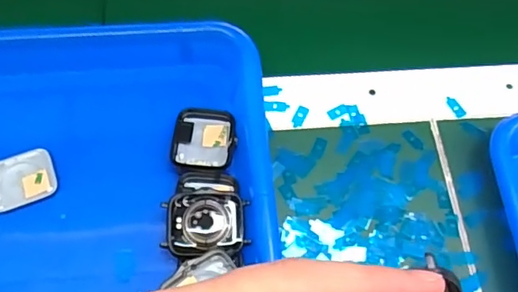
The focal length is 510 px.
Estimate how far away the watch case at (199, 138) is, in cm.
32.2
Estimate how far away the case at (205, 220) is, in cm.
28.7
